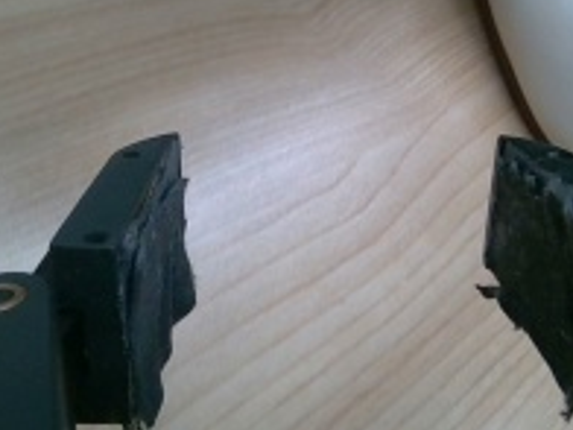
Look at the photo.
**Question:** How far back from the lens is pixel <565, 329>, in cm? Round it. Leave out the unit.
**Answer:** 8

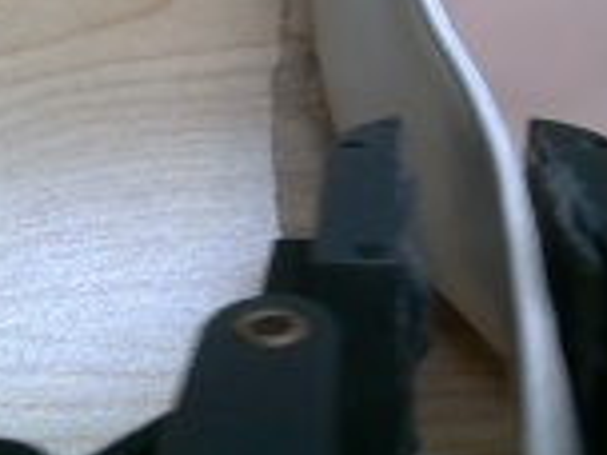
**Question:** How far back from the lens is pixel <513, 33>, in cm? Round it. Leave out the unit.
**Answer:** 15

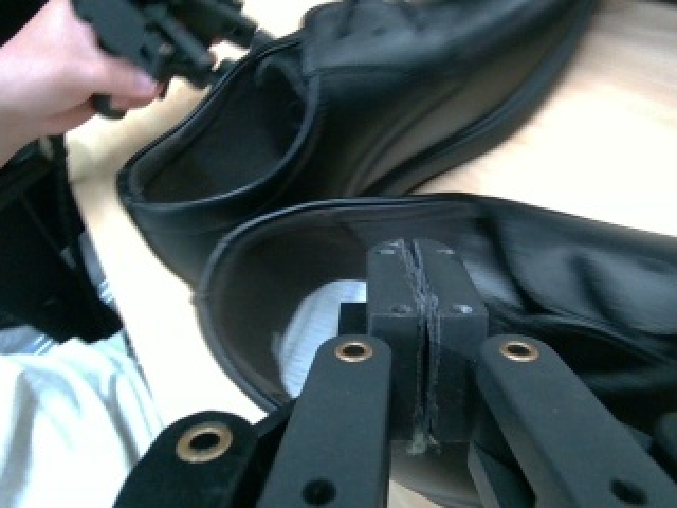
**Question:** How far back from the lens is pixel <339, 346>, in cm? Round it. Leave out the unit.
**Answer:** 7

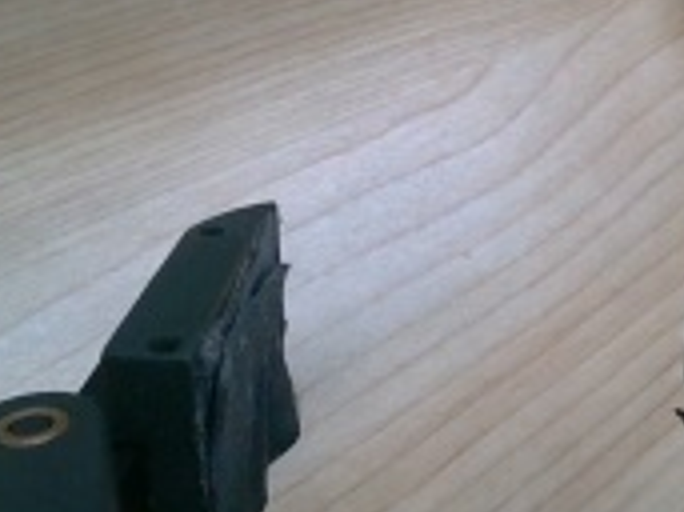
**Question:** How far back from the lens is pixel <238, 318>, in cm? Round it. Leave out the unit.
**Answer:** 9

